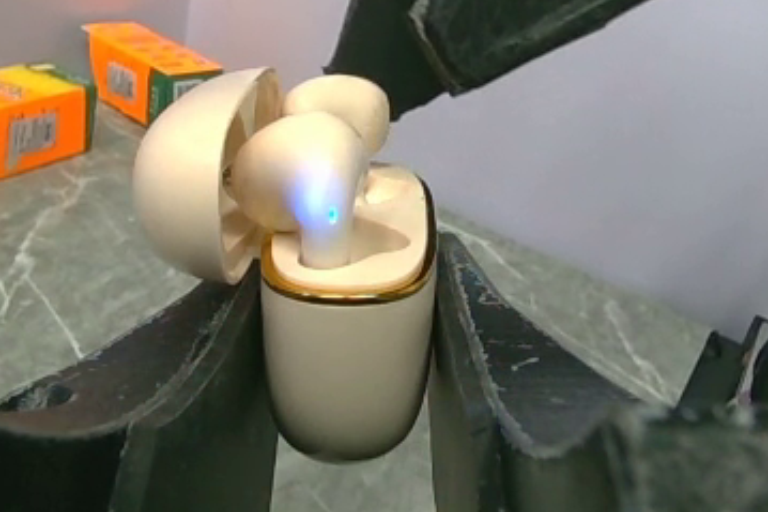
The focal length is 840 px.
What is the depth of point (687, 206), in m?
0.772
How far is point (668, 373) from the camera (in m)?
0.649
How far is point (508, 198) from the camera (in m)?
0.859
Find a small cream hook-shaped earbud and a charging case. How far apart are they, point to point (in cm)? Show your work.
Small cream hook-shaped earbud: pixel (351, 99), depth ≈ 13.7 cm
Charging case: pixel (347, 330), depth ≈ 10.0 cm
Difference across the image ≈ 3.0 cm
Depth difference = 13.7 - 10.0 = 3.7 cm
Distance = sqrt(difference across the image^2 + depth difference^2) = sqrt(3.0^2 + 3.7^2) = 4.8 cm
